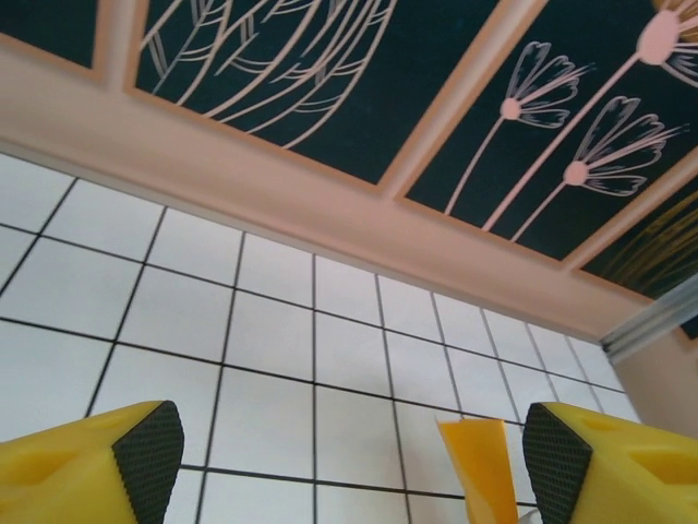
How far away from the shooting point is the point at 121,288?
1.409 feet

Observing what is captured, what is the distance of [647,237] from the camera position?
2.224ft

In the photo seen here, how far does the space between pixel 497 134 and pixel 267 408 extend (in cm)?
41.7

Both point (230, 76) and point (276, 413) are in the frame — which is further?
point (230, 76)

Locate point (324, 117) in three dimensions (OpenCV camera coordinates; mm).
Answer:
(-26, -172, 505)

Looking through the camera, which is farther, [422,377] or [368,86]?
[422,377]

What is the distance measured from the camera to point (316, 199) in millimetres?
585

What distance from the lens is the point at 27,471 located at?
6.9 centimetres

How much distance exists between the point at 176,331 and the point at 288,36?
320mm

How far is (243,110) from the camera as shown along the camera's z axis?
1.617 feet

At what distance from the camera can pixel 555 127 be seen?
53.1 centimetres

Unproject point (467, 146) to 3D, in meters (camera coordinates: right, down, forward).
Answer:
(0.152, -0.148, 0.543)

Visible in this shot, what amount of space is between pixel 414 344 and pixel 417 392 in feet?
0.242

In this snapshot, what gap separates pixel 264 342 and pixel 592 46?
0.480 metres

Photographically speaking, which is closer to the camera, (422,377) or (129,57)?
(129,57)

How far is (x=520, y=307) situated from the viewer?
76.3 centimetres

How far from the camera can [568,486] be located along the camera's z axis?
7.6 cm

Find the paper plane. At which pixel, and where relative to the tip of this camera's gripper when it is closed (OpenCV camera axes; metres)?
(480, 467), offset (0.108, 0.132, 0.257)
